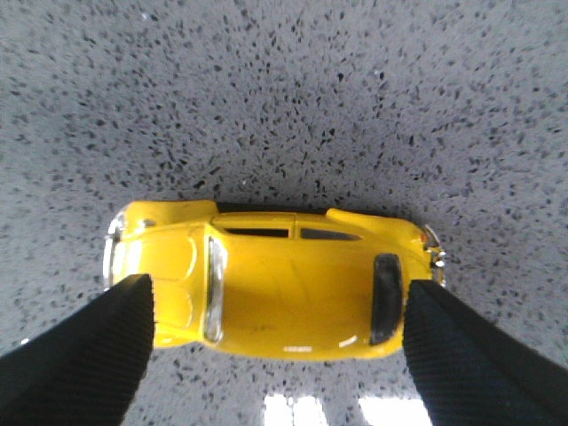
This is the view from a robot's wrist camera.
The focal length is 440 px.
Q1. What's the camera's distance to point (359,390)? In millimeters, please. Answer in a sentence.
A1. The camera is separated from point (359,390) by 161 millimeters.

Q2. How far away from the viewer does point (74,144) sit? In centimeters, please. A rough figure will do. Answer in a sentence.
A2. The z-distance from the camera to point (74,144) is 16 centimeters.

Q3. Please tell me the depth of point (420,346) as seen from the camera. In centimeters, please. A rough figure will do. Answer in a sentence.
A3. Measured from the camera, point (420,346) is 11 centimeters away.

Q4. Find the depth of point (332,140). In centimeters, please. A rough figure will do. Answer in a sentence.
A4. The z-distance from the camera to point (332,140) is 16 centimeters.

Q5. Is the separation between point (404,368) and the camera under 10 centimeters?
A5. nope

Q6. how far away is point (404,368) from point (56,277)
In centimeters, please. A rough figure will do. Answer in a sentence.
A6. Between point (56,277) and point (404,368), the distance is 13 centimeters.

